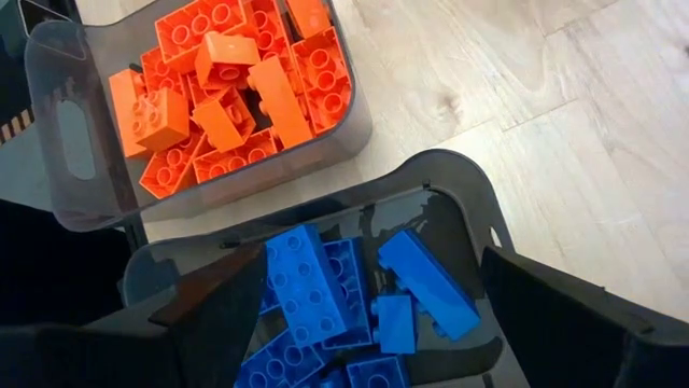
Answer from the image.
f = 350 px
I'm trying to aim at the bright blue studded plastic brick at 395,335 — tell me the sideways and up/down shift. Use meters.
right 0.017 / down 0.088

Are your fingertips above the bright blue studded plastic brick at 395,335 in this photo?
yes

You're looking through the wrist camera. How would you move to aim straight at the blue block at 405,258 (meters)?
right 0.022 / down 0.046

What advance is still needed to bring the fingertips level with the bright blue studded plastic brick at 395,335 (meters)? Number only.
0.063

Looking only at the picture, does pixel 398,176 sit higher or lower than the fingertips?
higher

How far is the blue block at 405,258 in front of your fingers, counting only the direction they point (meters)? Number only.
0.078

